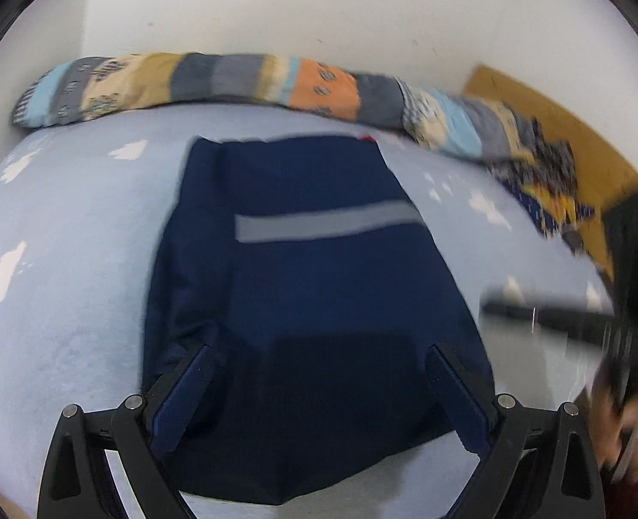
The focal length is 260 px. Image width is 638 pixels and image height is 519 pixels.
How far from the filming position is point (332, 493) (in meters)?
0.132

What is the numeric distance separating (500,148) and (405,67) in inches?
27.45

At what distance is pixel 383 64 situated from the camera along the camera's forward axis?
0.988 m

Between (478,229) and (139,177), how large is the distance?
0.570m

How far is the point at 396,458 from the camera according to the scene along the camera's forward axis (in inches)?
6.06

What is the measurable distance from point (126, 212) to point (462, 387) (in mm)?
353

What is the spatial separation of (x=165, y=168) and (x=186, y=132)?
0.489 ft

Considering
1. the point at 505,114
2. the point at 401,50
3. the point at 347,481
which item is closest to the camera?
the point at 347,481

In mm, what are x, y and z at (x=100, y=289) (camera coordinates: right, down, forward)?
(-206, 25, 185)

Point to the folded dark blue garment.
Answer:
(314, 309)

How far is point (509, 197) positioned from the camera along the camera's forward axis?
64.8 centimetres

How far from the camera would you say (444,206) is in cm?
44.7

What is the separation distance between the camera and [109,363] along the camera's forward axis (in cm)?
14.7

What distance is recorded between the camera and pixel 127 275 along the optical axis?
205 millimetres

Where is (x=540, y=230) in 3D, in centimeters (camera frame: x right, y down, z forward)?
(63.9, -9.4, 56.3)

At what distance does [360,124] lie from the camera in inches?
26.08

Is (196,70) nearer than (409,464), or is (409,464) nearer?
(409,464)

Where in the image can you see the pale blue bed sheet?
(79, 326)

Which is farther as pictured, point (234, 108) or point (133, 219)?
point (234, 108)

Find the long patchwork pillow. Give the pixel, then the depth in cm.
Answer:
(220, 80), 50.8 cm
